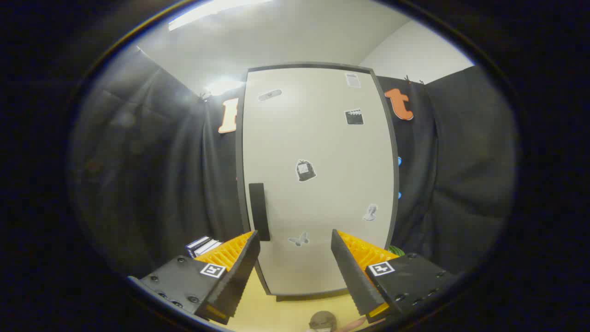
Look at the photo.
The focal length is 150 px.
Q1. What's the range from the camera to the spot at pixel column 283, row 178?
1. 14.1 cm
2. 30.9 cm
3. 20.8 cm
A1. 2. 30.9 cm

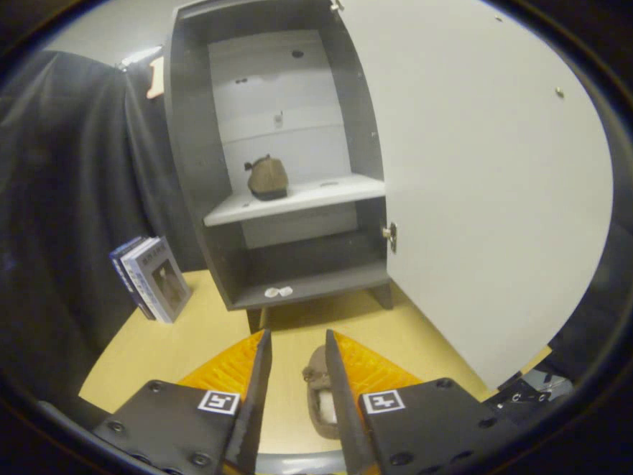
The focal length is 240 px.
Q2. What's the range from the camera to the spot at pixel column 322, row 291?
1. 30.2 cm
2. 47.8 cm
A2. 2. 47.8 cm

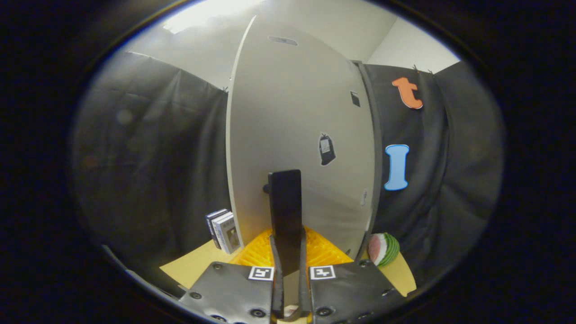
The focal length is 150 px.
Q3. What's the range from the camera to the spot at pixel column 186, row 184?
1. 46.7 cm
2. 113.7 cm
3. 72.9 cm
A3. 3. 72.9 cm

